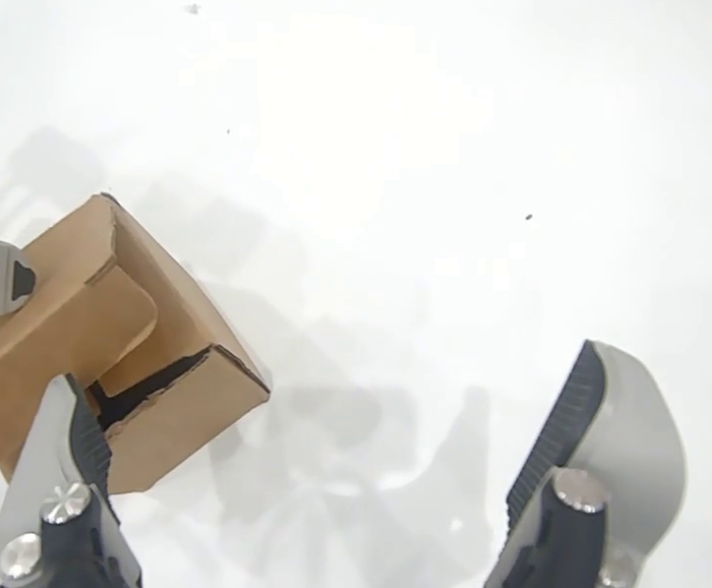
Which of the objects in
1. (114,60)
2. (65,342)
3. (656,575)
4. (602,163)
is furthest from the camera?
(114,60)

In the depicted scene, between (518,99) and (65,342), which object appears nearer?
(65,342)

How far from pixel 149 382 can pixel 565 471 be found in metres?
0.129

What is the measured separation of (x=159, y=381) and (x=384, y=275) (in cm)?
12.5

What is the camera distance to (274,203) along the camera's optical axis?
26.0cm

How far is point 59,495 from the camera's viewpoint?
0.075 meters

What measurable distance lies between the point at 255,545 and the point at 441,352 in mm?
123

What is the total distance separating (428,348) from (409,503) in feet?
0.233

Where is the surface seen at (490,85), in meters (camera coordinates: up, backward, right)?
(0.115, -0.279, 0.075)

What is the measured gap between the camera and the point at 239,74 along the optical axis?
29.4cm

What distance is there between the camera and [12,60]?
31.6cm

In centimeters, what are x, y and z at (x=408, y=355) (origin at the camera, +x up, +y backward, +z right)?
(-2.8, -22.5, 2.7)

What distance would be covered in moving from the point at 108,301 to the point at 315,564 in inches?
5.62

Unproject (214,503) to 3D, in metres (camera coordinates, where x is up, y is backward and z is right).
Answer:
(-0.096, -0.203, -0.062)

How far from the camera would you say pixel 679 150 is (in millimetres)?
257

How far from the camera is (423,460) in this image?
0.208 meters

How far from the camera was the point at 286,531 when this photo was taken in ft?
0.651

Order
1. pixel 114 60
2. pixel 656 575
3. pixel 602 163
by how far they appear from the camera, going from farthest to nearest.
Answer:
pixel 114 60, pixel 602 163, pixel 656 575

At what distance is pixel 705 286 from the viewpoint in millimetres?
231

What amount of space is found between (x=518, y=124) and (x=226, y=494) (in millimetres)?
240

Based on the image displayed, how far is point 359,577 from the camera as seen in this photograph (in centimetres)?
19.1

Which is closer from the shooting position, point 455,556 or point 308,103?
point 455,556

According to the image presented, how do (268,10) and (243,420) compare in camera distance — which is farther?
(268,10)
